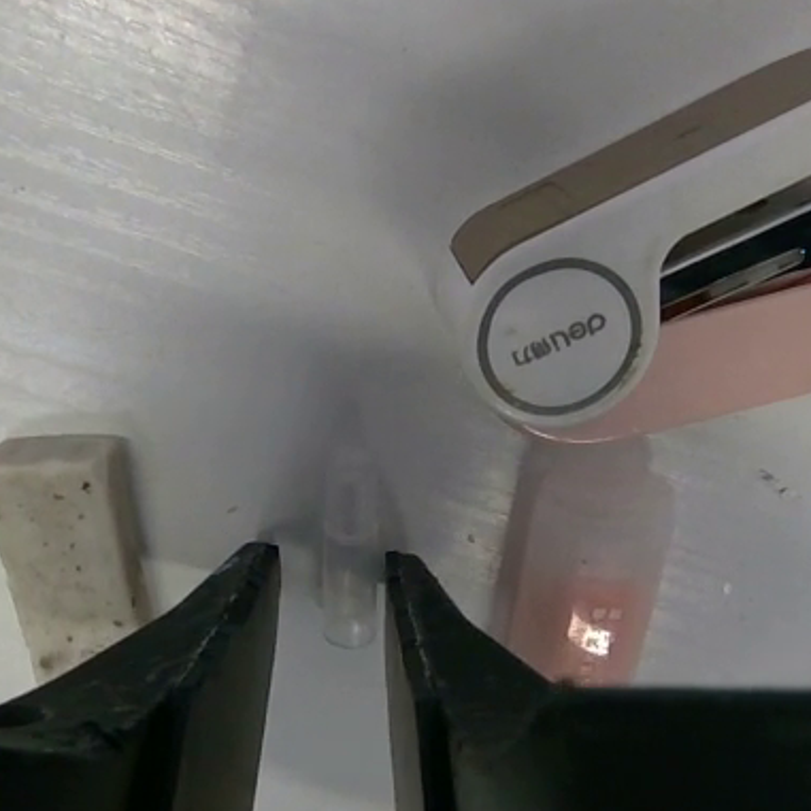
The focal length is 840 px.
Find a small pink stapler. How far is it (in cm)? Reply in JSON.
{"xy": [697, 273], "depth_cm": 10.9}
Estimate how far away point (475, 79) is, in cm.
11.7
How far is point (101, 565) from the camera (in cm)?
13.9
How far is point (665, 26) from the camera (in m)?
0.114
